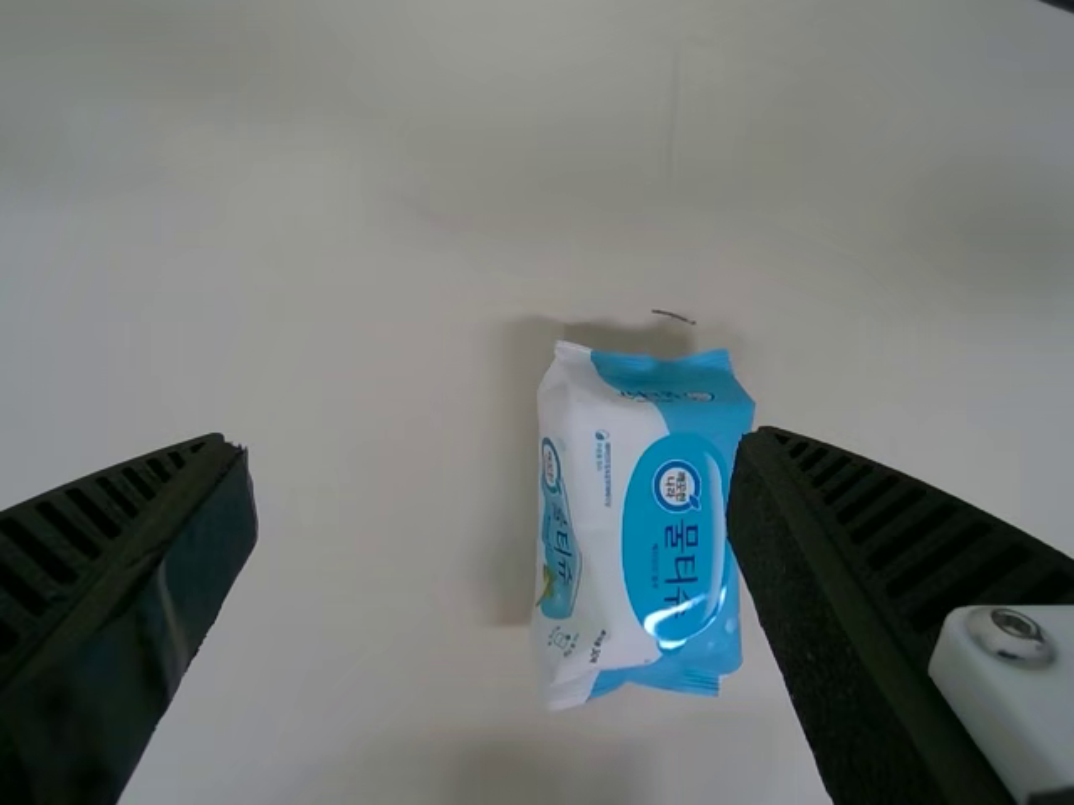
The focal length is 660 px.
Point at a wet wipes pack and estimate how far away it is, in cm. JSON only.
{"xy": [635, 607], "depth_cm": 24.2}
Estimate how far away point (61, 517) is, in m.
0.087
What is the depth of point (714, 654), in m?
0.260
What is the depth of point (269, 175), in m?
0.243
